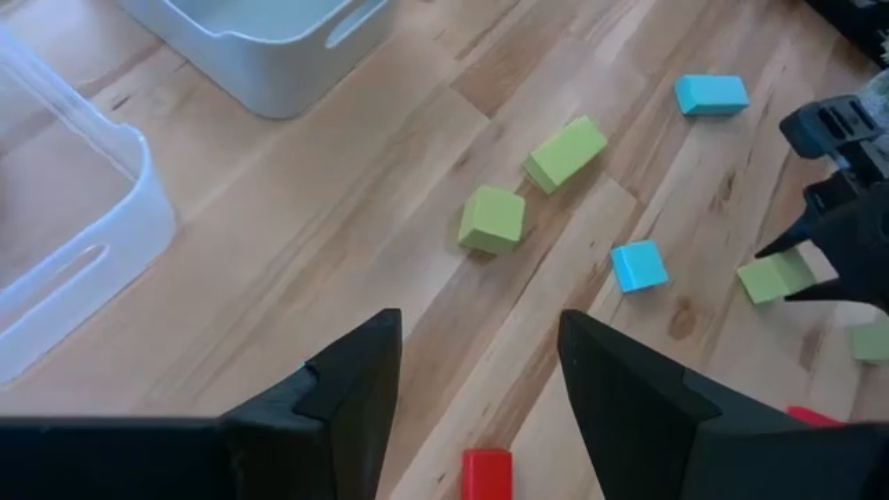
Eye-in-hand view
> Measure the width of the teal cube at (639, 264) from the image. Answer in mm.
About 34 mm, judging by the image.
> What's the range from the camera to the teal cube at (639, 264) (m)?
I'd say 0.310 m.
